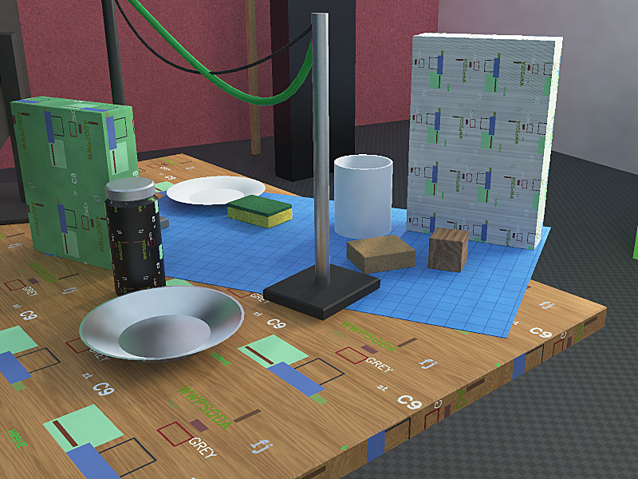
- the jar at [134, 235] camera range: 83.4 centimeters
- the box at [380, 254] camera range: 93.7 centimeters
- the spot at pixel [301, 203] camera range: 122.0 centimeters
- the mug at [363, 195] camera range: 103.3 centimeters
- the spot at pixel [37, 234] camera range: 101.4 centimeters
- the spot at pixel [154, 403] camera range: 66.7 centimeters
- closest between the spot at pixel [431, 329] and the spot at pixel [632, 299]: the spot at pixel [431, 329]
